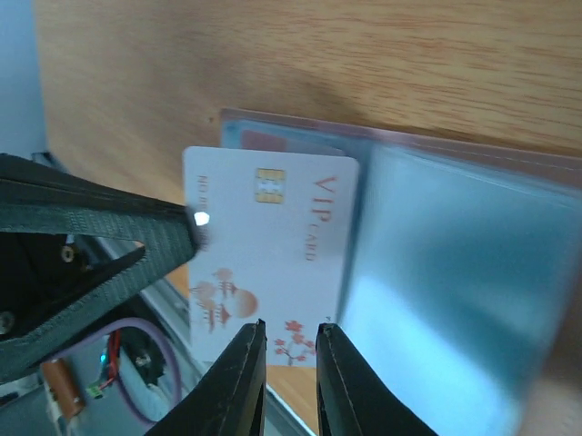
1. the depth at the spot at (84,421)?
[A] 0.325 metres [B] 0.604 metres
B
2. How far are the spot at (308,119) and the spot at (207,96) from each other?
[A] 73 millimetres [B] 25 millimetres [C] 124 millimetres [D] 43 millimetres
A
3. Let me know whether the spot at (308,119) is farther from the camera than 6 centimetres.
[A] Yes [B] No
A
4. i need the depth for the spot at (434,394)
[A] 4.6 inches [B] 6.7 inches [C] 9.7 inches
A
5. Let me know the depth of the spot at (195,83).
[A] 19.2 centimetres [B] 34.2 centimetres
A
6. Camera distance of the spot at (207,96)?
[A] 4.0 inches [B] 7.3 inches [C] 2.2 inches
B
